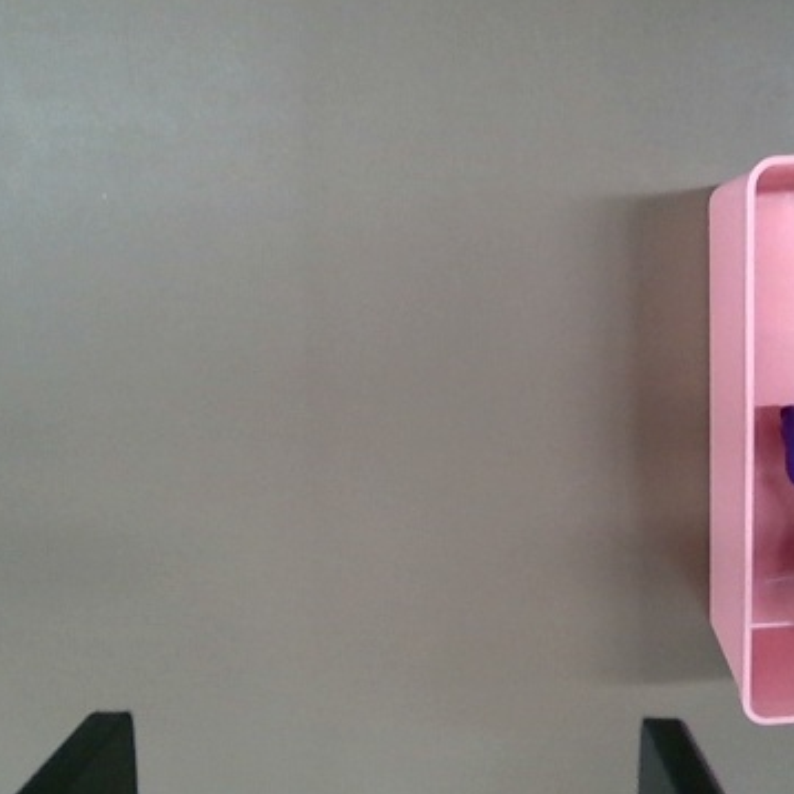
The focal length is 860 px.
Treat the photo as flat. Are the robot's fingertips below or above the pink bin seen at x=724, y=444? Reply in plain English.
The robot's fingertips appear below the pink bin seen at x=724, y=444 in the photo.
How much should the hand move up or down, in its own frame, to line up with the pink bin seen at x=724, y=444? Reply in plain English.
Approximately 0.006 meters up.
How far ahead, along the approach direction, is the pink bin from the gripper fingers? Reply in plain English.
Approx. 0.362 meters.
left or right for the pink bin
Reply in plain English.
Right, as far as I can tell.
